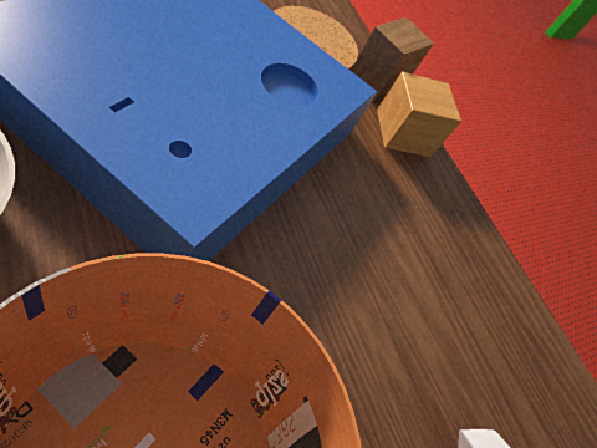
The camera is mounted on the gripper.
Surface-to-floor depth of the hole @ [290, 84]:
9 mm
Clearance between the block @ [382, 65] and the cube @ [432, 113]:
9 mm
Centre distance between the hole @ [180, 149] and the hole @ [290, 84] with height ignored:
114 mm
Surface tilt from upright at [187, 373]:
90°
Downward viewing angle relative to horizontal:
51°
